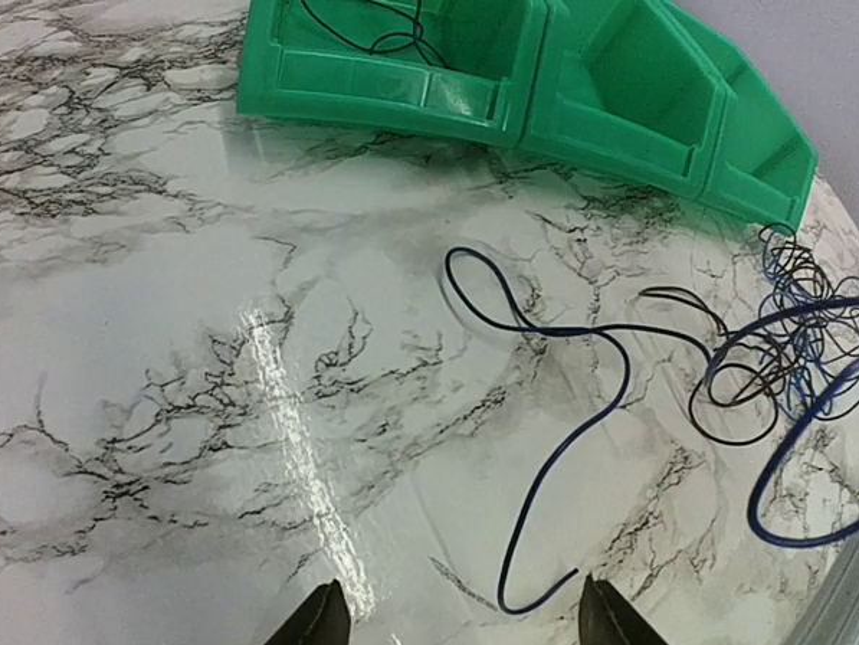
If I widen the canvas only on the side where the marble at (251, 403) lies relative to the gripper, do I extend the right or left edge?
left
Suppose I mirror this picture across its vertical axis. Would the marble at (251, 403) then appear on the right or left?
right
